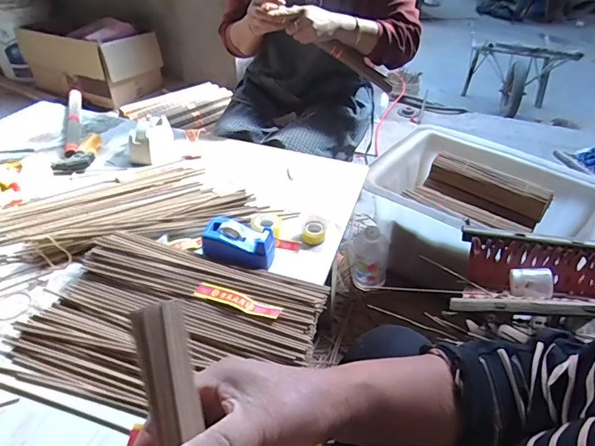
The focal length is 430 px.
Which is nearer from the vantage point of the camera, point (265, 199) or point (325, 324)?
point (265, 199)

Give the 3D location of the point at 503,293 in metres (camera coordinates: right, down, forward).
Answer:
(0.380, 0.130, 0.764)

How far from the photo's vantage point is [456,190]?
3.696 ft

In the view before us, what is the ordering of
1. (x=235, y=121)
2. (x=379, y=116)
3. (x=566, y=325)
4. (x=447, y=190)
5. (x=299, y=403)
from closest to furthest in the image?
(x=299, y=403) < (x=566, y=325) < (x=235, y=121) < (x=447, y=190) < (x=379, y=116)

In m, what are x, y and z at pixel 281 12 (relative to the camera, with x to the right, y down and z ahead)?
(-0.033, -0.443, 0.908)

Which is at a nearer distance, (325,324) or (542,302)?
(542,302)

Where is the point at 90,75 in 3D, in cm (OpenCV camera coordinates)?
(-88.1, -63.2, 191.7)

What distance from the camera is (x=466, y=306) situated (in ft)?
2.47

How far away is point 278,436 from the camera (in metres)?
0.23

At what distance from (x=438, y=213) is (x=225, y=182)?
1.553 feet

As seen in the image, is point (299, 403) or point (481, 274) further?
point (481, 274)

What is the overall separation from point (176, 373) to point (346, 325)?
891 mm

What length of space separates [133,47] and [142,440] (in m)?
2.04

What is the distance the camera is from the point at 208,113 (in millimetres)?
1288

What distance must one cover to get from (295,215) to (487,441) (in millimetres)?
480

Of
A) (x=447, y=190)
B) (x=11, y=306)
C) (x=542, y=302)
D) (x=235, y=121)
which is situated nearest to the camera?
(x=11, y=306)

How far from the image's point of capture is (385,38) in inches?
37.81

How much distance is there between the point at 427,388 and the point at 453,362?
1.29 inches

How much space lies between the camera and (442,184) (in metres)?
1.15

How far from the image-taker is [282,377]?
25.9cm

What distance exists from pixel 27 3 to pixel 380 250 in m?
2.01

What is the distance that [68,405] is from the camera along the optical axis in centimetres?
46.9

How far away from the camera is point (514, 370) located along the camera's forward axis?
315 millimetres
